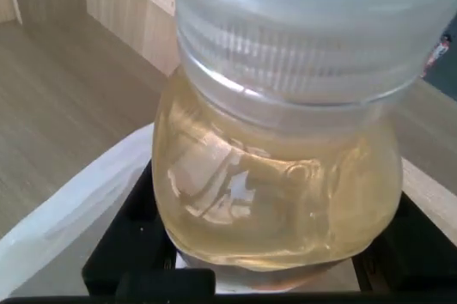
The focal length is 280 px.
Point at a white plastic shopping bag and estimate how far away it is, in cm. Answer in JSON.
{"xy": [46, 231], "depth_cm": 28.9}
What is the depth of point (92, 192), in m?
0.326
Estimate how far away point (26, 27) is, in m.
0.566
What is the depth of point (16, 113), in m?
0.442
